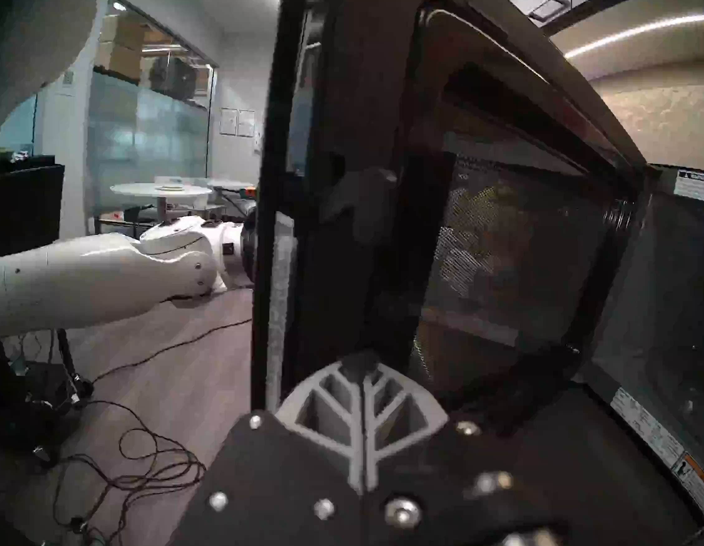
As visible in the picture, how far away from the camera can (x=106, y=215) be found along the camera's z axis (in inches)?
110.00

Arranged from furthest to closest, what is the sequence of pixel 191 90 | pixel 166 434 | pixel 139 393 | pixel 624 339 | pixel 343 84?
pixel 191 90 → pixel 139 393 → pixel 166 434 → pixel 624 339 → pixel 343 84

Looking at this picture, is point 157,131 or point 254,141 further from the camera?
point 254,141

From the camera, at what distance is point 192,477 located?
0.968m

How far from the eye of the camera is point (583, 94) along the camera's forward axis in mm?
161

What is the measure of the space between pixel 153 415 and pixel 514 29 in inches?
63.53

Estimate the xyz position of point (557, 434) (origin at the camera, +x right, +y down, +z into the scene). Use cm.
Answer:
(21.7, 17.0, 28.0)

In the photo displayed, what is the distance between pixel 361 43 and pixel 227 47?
556.8 centimetres

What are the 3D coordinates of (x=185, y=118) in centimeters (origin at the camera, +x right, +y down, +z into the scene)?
(-224.8, -208.3, 382.2)

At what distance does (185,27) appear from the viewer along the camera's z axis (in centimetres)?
313.7

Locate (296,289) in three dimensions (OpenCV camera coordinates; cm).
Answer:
(-2.2, 0.6, 12.1)

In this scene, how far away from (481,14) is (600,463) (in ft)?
1.227

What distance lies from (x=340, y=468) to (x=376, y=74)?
119 mm

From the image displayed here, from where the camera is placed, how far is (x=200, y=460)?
104.8cm

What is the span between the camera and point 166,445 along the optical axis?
107.6 cm

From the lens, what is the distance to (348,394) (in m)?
0.093

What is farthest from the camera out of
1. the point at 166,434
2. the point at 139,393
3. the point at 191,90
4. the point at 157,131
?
the point at 191,90

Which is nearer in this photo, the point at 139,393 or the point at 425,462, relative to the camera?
the point at 425,462

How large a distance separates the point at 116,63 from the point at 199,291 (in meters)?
3.676

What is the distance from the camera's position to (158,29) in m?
2.798

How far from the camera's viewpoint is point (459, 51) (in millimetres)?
110

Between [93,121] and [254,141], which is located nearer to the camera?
[93,121]

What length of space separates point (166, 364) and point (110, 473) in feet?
2.339
